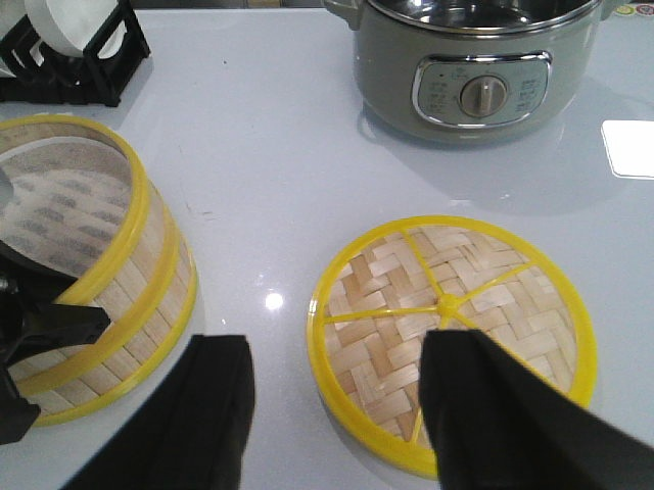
Q: camera to the spot at (461, 368) distance pls
A: About 95 millimeters.
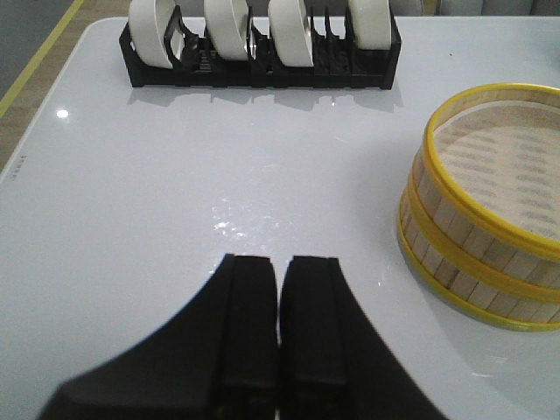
Q: camera to the spot at (319, 228) distance pls
A: About 489 millimeters.
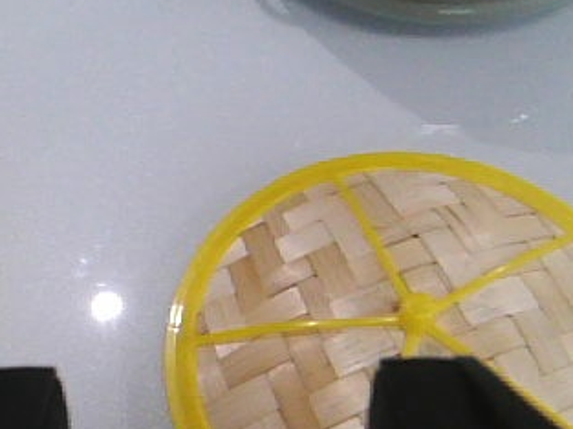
Q: camera to the spot at (46, 145) distance pls
A: About 498 millimeters.
